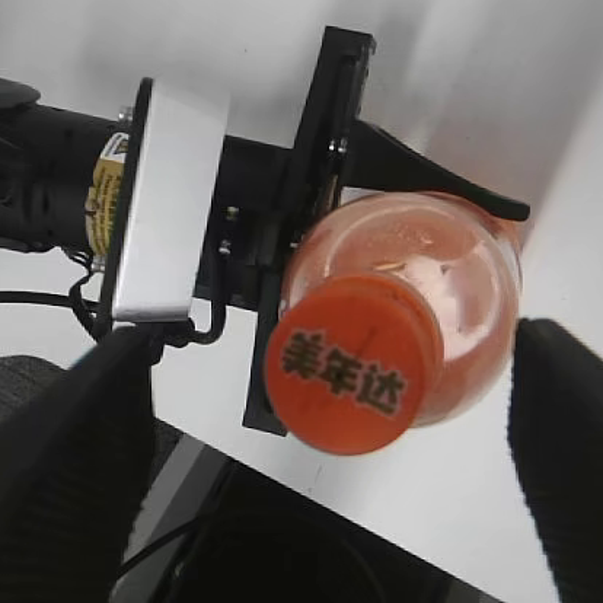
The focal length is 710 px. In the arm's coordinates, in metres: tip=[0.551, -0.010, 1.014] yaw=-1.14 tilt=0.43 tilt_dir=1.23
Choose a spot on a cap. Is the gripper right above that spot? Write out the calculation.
Cap: at (353, 370)
Going straight down, the gripper lands at: (338, 371)
Gap right in the picture ≈ 0.002 m
Gap up in the picture ≈ 0.000 m
Picture right, in the arm's axes = (cos(yaw), sin(yaw)) = (cos(-1.14), sin(-1.14)) = (0.418, -0.909)
Picture up, in the arm's axes = (-sin(yaw), cos(yaw)) = (0.909, 0.418)
Move = gap right * picture right + gap up * picture up = 0.002 * (0.418, -0.909) + 0.000 * (0.909, 0.418) = (0.001, -0.002) m
Goal = tip + move = (0.551, -0.010) + (0.001, -0.002) = (0.552, -0.012) m
Length of the move = sqrt(0.001^2 + (-0.002)^2) = 0.002 m
Lined up (within 0.02 m)? 0.002 < 0.02, so yes
